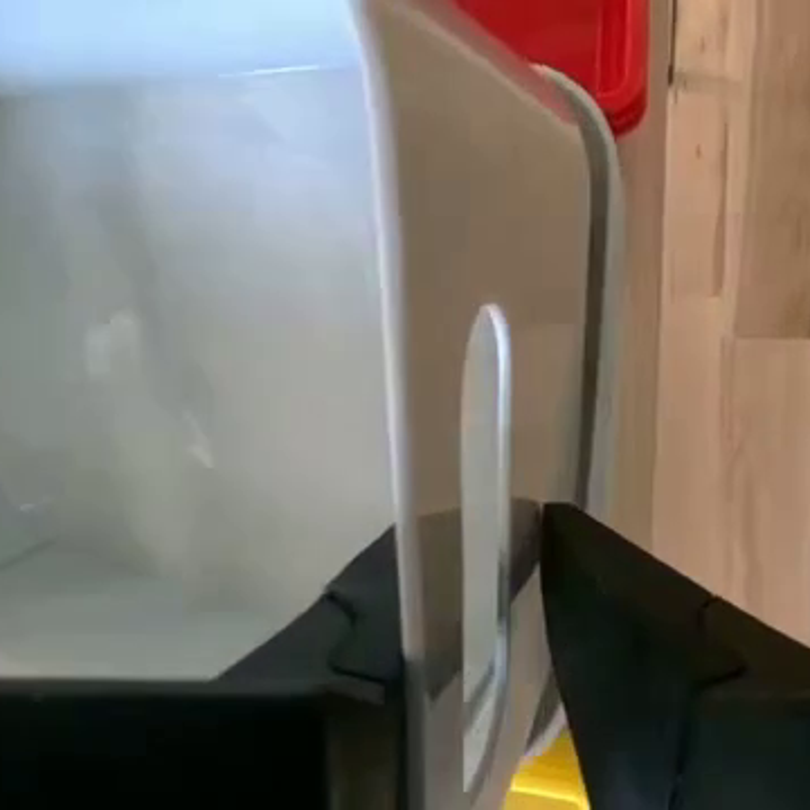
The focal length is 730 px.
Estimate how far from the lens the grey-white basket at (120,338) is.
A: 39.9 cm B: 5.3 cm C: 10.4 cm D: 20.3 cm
D: 20.3 cm

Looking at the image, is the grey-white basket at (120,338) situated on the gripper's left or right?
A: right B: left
B: left

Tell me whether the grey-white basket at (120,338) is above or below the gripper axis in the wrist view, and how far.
up: 0.5 cm

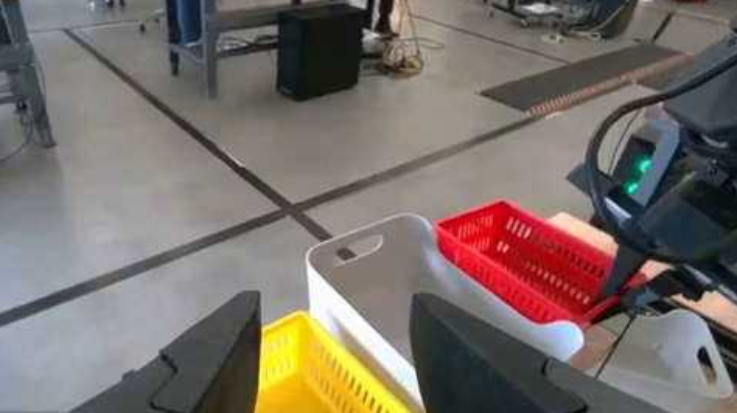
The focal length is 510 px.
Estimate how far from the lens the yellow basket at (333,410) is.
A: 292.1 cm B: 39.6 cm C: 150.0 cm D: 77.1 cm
B: 39.6 cm

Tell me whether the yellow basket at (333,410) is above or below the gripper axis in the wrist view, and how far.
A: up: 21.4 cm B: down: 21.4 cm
B: down: 21.4 cm

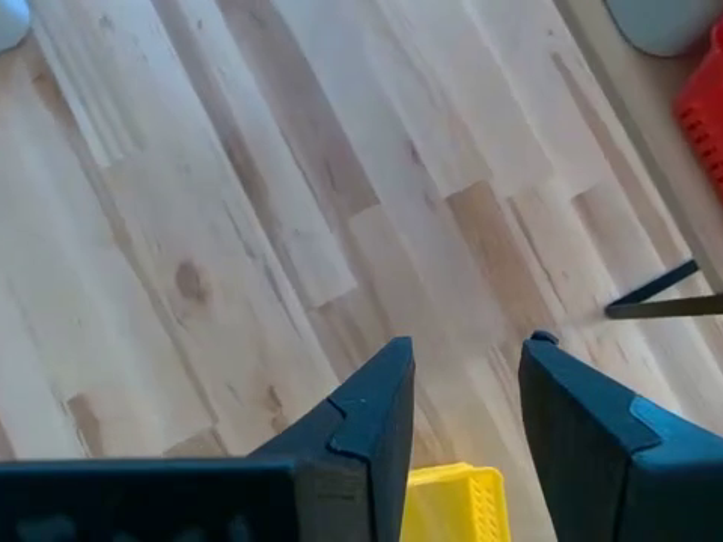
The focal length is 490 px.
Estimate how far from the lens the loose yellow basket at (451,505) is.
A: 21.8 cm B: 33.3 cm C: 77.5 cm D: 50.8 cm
B: 33.3 cm

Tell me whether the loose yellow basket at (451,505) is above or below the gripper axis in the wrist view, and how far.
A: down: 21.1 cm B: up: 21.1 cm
A: down: 21.1 cm

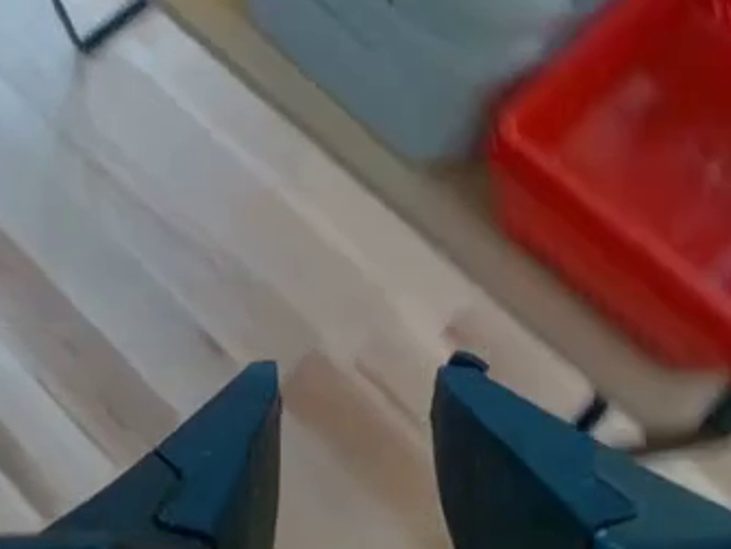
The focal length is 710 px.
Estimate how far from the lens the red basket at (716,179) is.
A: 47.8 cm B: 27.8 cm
B: 27.8 cm

